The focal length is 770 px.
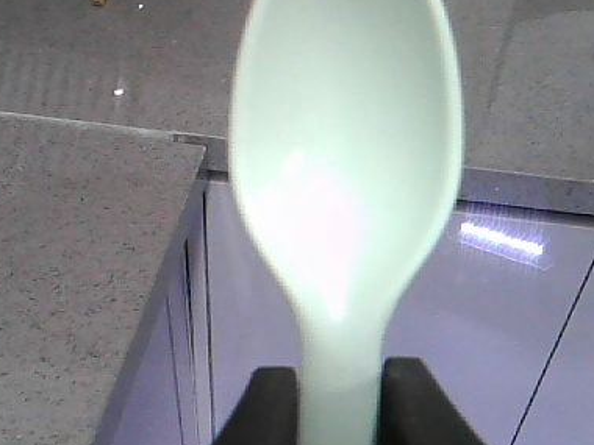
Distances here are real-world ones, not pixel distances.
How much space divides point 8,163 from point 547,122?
0.489 m

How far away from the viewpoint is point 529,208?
2.323ft

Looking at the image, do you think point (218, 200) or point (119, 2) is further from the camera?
point (119, 2)

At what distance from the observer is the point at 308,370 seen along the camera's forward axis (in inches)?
4.50

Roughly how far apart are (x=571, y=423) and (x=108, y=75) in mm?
673

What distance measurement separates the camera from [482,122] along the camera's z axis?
725mm

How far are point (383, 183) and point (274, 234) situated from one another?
21 millimetres

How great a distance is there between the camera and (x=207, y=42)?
2.638 ft

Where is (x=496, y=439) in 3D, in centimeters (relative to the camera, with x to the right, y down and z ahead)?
(25.5, 27.8, 97.3)

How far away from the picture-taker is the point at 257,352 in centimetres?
90.9

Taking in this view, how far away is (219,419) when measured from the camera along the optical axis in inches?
39.98

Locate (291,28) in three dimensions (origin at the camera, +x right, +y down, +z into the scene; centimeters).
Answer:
(-0.1, -3.5, 13.9)

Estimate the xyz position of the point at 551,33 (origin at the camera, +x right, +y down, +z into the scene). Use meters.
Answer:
(0.287, -0.214, 0.857)

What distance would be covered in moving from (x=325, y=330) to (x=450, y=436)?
30 mm

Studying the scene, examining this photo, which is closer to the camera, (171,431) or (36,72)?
(36,72)

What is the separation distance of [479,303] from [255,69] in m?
0.707

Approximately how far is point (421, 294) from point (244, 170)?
0.694m

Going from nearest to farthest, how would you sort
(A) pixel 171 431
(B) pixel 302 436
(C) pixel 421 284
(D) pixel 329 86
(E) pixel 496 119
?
(B) pixel 302 436 < (D) pixel 329 86 < (E) pixel 496 119 < (C) pixel 421 284 < (A) pixel 171 431

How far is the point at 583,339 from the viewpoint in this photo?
0.825 metres

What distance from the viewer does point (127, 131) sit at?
69.1 centimetres

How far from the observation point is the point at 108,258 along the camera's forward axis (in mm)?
580

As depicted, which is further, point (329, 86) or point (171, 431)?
point (171, 431)

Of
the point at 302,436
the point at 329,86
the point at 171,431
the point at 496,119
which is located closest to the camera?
the point at 302,436
